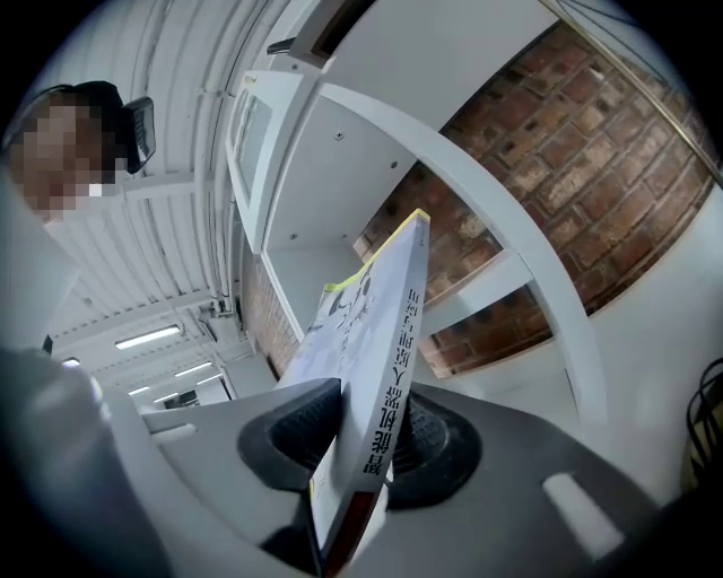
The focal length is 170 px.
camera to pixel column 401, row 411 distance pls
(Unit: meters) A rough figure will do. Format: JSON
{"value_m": 0.08}

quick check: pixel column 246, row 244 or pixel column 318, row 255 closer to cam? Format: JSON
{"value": "pixel column 318, row 255"}

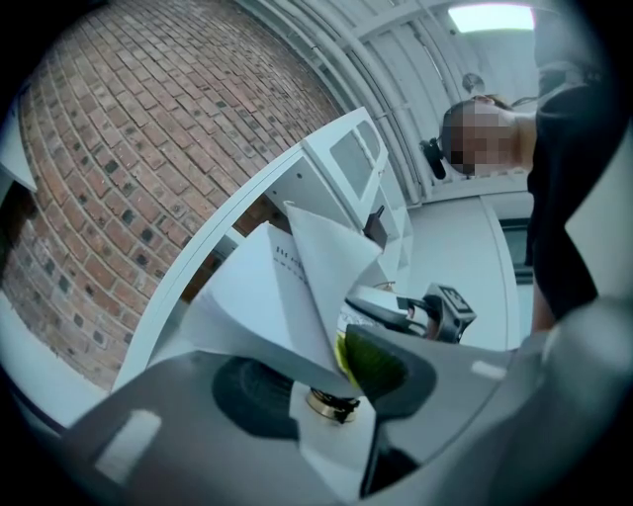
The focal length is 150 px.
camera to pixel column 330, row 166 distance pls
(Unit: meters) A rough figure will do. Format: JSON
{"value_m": 0.35}

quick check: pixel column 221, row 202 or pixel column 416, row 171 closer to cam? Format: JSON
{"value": "pixel column 221, row 202"}

